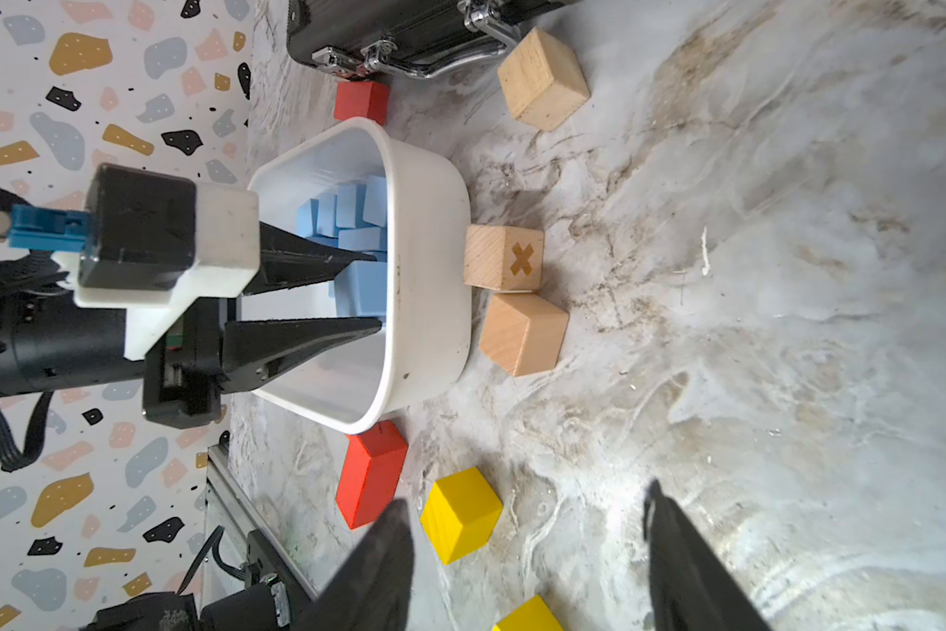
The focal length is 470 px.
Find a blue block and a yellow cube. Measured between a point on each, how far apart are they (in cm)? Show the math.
Blue block: at (371, 238), depth ~ 31.2 cm
Yellow cube: at (465, 507), depth ~ 25.1 cm
Gap across the image ~ 15.4 cm
Depth gap = 31.2 - 25.1 = 6.1 cm
Total distance = sqrt(gap across the image**2 + depth gap**2) = sqrt(15.4**2 + 6.1**2) = 16.6 cm
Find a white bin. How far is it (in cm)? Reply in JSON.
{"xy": [395, 368], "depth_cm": 23.3}
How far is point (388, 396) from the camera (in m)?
0.231
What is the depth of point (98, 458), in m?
0.594
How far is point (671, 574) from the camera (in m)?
0.079
